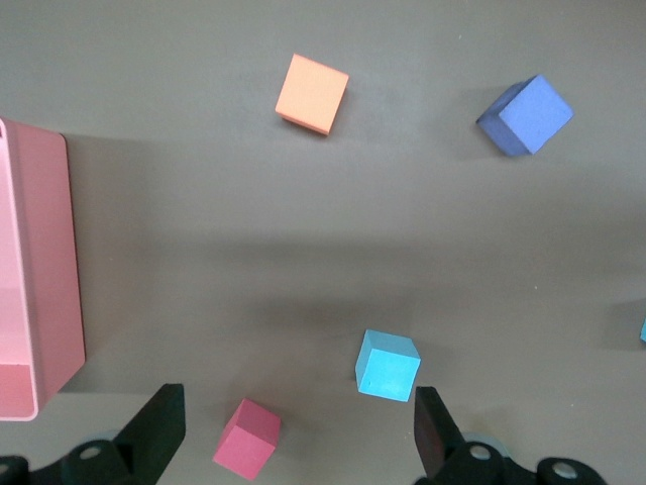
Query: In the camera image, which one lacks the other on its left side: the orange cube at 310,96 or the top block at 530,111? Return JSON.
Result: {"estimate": "the orange cube"}
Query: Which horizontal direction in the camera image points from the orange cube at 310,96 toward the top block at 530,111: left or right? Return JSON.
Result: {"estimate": "right"}
